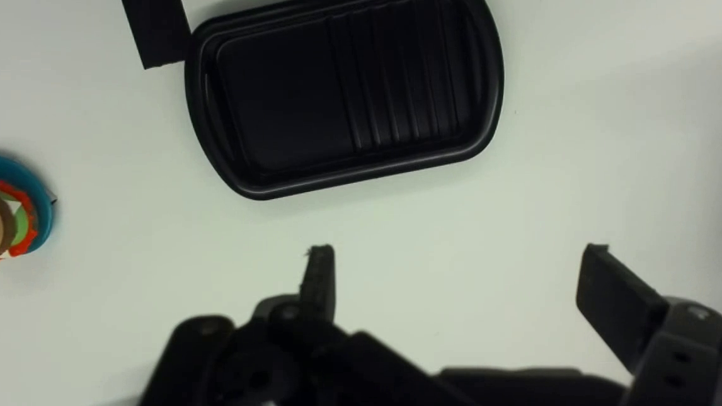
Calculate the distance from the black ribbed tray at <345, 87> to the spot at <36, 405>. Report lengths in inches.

18.9

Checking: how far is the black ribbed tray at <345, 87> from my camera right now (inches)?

15.8

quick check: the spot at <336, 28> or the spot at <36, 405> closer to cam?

spot at <336, 28>

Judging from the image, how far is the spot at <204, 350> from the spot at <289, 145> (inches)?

13.0

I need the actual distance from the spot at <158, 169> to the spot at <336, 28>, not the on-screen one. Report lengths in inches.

8.2

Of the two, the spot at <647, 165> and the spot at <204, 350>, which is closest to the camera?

spot at <204, 350>

